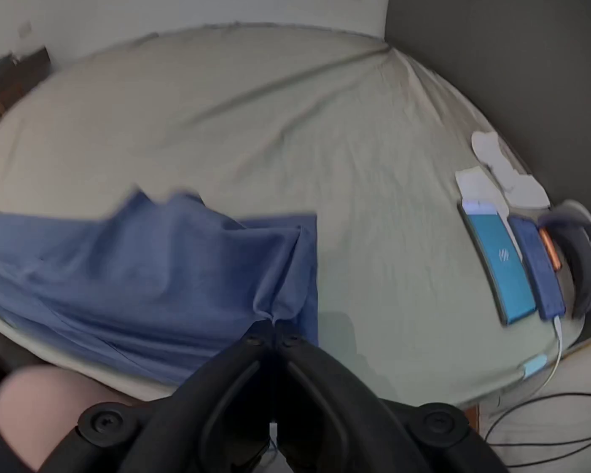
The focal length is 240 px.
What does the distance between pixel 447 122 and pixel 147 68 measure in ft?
2.68

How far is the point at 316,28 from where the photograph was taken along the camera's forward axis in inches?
37.26

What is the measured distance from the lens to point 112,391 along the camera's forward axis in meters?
0.13

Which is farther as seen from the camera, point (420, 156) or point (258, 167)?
point (420, 156)

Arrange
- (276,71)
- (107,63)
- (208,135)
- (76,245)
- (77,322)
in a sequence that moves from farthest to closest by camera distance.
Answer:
1. (107,63)
2. (276,71)
3. (208,135)
4. (76,245)
5. (77,322)

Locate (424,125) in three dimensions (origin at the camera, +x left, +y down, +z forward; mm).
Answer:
(-234, -193, 361)

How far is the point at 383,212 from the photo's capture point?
0.789ft

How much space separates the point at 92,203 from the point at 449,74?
908 millimetres

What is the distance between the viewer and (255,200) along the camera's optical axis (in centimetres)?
23.5

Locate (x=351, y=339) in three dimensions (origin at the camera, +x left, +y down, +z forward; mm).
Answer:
(-44, 79, 171)

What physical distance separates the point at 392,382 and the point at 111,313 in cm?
22.6

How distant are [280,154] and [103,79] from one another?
78.8 cm

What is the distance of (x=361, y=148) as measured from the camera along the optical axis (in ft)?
0.98

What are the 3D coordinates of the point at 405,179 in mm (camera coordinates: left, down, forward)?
(-136, -68, 272)

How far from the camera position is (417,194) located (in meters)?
0.26

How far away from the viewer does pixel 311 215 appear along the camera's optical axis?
22.7cm

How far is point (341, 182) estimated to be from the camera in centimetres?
25.9

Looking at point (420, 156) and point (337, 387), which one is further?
point (420, 156)

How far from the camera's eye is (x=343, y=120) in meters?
0.34

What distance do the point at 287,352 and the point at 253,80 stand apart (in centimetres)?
50.0

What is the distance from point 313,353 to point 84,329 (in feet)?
0.65

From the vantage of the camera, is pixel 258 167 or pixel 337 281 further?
pixel 258 167

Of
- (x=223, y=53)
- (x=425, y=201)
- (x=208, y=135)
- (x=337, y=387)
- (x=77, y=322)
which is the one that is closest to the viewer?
(x=337, y=387)
